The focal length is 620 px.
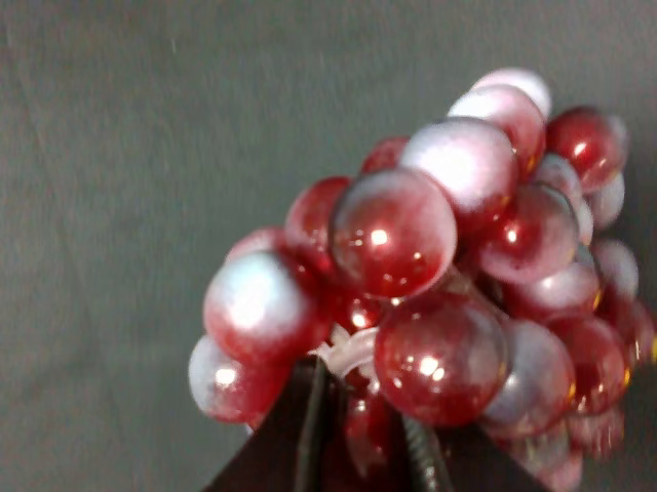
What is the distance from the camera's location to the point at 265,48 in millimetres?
214

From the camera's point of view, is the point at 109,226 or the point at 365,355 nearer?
the point at 365,355

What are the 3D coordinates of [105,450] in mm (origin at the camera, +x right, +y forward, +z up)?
(-85, 232, -74)

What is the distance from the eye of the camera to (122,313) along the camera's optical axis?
0.23m

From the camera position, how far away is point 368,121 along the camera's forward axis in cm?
21.8

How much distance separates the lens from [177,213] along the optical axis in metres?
0.22

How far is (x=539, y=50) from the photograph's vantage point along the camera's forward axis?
8.54 inches

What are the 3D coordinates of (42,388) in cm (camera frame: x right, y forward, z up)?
(-10.6, 22.8, -5.1)

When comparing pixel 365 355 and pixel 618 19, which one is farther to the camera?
pixel 618 19

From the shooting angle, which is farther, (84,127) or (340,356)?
(84,127)

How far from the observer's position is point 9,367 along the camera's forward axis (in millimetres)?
226

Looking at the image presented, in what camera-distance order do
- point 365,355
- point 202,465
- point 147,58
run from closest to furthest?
point 365,355, point 147,58, point 202,465

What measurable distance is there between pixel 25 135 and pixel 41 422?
10.3 cm

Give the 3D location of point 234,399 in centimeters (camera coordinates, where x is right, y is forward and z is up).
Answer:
(-1.8, 11.2, -2.7)

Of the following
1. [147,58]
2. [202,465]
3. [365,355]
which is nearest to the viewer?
[365,355]

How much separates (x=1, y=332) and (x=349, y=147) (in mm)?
141

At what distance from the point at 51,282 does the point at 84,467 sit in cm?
7.0

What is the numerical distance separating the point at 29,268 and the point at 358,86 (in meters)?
0.13

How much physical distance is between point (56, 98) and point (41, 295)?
0.226 feet

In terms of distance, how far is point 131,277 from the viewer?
0.22 metres

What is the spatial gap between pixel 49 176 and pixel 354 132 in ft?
0.35

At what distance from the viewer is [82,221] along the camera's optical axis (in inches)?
8.66

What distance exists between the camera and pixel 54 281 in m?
0.22
